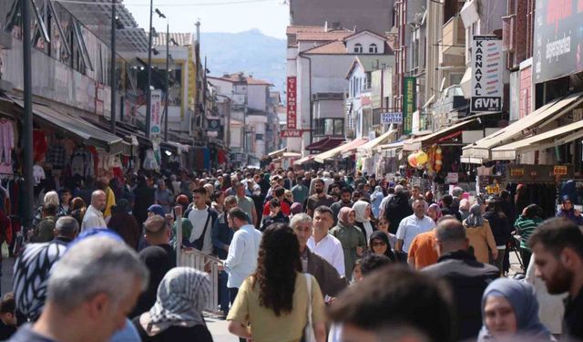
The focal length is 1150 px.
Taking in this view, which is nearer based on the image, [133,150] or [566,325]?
[566,325]

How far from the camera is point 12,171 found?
21000 millimetres

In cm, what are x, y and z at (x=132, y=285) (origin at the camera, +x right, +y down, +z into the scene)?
(-56, 40, 407)

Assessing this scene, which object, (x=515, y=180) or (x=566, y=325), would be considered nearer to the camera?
(x=566, y=325)

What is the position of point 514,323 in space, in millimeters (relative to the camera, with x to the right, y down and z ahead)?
(1073, 733, 5531)

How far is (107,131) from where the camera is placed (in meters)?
33.0

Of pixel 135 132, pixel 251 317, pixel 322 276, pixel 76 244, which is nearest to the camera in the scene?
pixel 76 244

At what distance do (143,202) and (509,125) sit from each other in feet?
32.9

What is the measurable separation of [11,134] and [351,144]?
47142mm

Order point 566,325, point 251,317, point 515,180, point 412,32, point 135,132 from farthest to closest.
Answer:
point 412,32, point 135,132, point 515,180, point 251,317, point 566,325

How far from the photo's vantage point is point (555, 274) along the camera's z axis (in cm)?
550

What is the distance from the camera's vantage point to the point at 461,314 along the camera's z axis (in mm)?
6945

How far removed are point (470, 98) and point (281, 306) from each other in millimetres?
23997

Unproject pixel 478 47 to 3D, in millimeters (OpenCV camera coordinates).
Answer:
(4773, -3136, 29266)

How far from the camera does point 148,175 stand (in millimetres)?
35719

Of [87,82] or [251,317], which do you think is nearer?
[251,317]

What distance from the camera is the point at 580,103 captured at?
75.3ft

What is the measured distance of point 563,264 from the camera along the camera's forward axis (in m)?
5.48

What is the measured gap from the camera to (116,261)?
4055 millimetres

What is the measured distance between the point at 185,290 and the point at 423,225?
8358mm

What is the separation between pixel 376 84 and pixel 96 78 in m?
34.1

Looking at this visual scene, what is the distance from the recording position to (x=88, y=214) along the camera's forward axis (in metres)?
13.7

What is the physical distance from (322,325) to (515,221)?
12.4 meters
